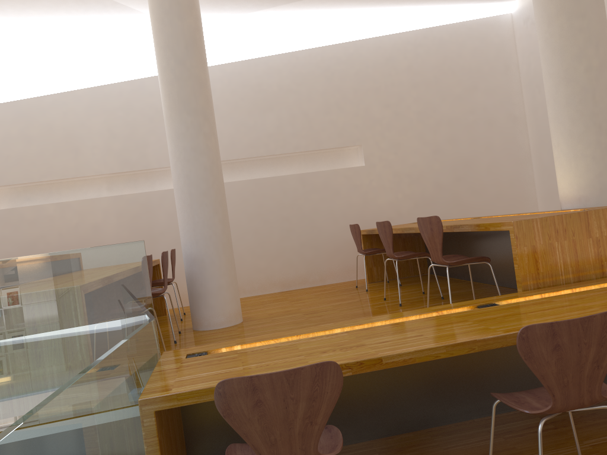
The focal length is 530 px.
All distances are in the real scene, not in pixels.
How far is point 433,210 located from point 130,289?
482 cm

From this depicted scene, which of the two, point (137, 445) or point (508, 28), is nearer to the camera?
point (137, 445)

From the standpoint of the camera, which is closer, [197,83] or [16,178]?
[197,83]

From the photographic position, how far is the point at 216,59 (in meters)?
6.36

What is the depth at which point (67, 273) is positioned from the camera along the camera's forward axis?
8.01ft

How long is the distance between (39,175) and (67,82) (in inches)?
44.7

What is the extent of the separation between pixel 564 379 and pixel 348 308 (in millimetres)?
2736

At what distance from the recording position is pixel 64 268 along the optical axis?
96.0 inches

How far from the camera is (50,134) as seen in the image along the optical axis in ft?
19.5

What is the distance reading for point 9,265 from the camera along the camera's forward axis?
2.39 metres

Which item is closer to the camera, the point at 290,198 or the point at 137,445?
the point at 137,445

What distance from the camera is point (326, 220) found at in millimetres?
6399

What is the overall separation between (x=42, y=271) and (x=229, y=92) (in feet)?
14.0

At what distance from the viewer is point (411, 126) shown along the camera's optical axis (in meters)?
6.59

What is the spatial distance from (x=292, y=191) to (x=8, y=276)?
13.7 ft

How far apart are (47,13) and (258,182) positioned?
9.25 ft

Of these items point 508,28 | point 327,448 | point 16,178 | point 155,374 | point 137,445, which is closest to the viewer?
point 327,448

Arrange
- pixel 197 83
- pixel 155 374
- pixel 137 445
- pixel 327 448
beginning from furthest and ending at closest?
pixel 197 83, pixel 155 374, pixel 137 445, pixel 327 448

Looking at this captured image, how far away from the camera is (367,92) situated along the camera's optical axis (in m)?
6.51

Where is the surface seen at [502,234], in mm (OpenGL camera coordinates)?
(1646, -61, -4339)

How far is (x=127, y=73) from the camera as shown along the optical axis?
620 centimetres

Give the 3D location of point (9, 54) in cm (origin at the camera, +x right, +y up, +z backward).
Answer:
(-335, 197, -600)

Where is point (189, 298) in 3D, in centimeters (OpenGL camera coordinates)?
(-96, -60, -442)
